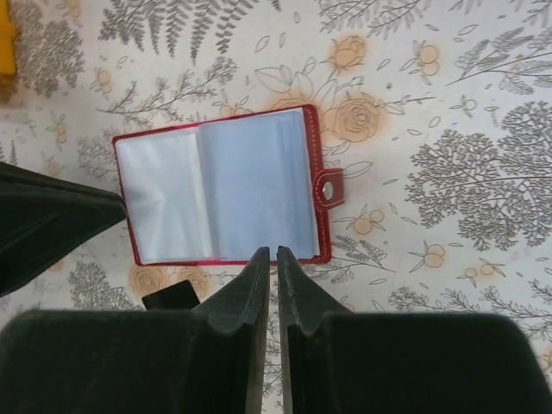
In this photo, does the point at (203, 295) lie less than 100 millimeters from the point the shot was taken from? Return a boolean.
false
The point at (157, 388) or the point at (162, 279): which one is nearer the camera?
the point at (157, 388)
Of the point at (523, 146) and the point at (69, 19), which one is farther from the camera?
the point at (69, 19)
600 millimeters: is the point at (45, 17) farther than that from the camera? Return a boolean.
false
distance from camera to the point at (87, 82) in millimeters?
~261 millimeters
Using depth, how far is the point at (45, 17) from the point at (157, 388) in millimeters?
~330 millimeters
